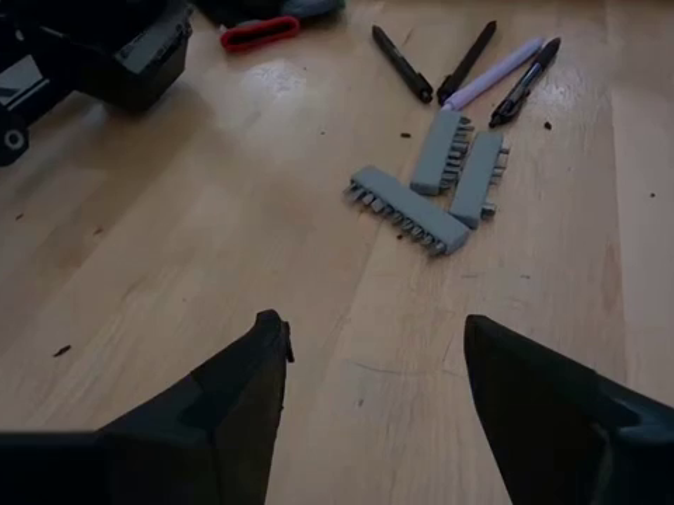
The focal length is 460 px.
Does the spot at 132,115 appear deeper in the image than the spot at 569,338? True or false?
true
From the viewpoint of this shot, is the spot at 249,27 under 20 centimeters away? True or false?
false
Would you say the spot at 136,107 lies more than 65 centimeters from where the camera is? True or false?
false
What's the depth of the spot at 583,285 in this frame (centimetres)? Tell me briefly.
The depth is 23.1 centimeters.
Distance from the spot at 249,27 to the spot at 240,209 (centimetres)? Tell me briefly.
Around 24.8 centimeters, point to point.
